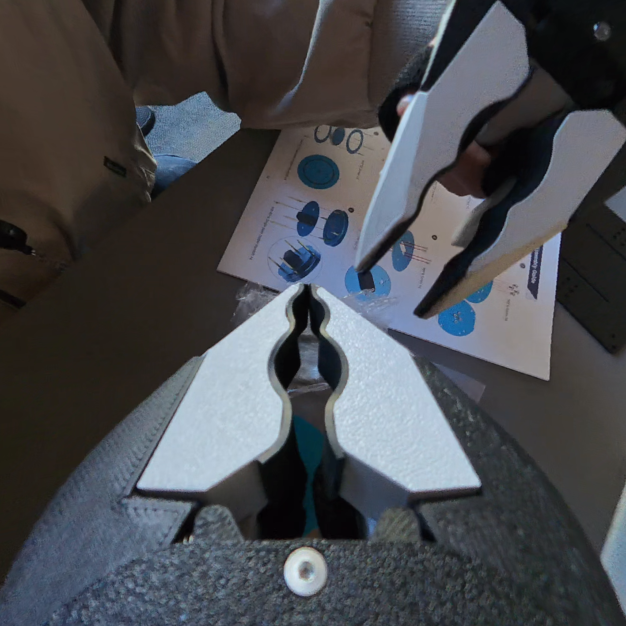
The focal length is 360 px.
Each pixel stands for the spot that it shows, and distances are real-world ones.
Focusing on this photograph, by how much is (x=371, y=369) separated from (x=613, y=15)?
155mm

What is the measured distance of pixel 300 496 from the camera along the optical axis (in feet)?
0.757

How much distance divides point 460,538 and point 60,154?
363 millimetres

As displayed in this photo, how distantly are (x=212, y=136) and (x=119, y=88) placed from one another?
1.088m

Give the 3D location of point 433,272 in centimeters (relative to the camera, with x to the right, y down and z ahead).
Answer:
(10.7, -3.5, 31.6)

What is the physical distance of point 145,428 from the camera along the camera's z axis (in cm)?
7.5

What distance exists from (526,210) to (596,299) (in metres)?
0.264

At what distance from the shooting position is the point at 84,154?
311mm

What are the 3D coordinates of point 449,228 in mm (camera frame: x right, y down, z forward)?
(127, -78, 335)

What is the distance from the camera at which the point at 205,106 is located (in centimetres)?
135.5

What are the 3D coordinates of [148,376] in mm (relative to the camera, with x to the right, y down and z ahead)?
(-118, 46, 253)

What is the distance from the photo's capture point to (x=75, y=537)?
2.20 inches

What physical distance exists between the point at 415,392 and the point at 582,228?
37.6cm

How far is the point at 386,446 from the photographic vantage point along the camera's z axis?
7.1 cm

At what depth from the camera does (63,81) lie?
0.891 ft

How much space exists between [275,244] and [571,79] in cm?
21.4

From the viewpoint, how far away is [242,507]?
2.66 inches

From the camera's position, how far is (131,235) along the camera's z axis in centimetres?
29.4
